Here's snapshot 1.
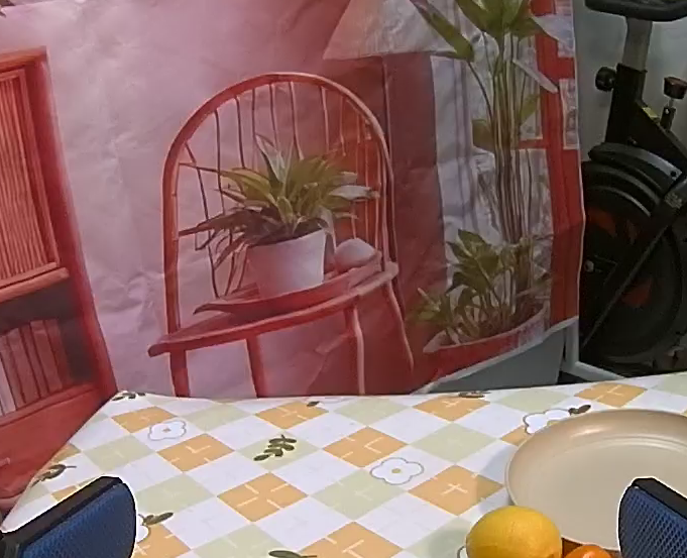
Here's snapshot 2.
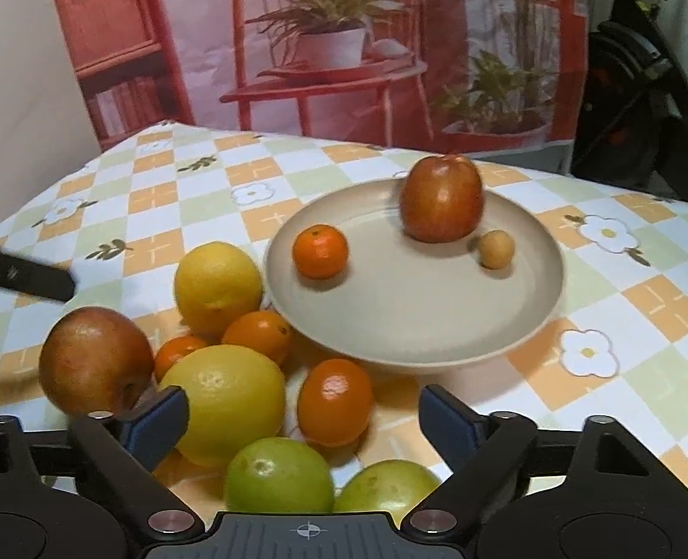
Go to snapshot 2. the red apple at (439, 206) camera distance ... 11.6 inches
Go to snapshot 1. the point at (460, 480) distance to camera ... 23.3 inches
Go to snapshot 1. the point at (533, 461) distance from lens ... 22.6 inches
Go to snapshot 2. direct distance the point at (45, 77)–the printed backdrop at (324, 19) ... 29.4 inches
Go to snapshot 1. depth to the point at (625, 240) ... 61.5 inches
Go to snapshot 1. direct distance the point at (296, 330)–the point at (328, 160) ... 10.6 inches
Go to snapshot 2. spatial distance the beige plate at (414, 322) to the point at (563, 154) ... 46.3 inches
